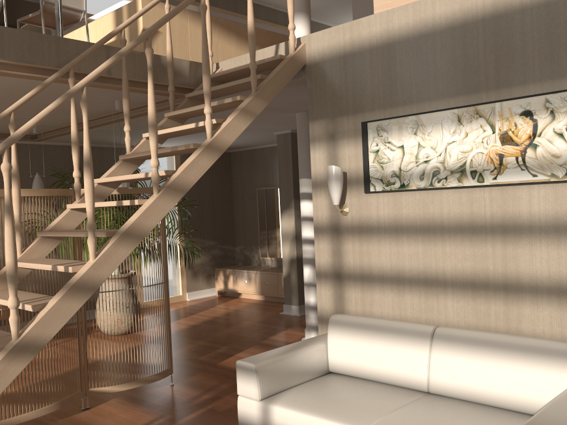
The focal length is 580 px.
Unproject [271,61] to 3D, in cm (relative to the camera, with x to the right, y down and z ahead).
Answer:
(-9, -112, 427)

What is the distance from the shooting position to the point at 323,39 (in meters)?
4.18

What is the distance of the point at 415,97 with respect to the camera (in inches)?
146

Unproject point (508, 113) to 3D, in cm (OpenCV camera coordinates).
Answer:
(127, -56, 329)

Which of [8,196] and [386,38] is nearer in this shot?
[8,196]

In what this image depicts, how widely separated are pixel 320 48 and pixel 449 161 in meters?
1.32

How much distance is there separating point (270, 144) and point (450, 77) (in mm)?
5751

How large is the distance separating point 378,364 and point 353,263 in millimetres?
881

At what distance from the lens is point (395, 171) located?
3.81 meters

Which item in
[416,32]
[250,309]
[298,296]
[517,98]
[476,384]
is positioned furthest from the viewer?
[250,309]

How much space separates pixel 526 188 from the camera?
3.26 meters

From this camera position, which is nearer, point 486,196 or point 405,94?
point 486,196

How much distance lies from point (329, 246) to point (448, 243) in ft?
3.08

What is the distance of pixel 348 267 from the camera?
4.11m

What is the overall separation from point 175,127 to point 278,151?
3.65m

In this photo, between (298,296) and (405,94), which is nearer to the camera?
(405,94)

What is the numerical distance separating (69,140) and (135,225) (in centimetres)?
471

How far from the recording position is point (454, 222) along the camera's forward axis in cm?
356

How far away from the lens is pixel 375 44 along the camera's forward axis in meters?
3.88

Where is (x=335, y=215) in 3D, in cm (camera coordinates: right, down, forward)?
(37, 2, 417)

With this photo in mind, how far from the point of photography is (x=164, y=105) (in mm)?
5404

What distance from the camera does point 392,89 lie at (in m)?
3.81

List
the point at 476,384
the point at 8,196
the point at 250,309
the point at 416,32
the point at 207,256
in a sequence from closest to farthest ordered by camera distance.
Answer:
the point at 8,196 → the point at 476,384 → the point at 416,32 → the point at 250,309 → the point at 207,256
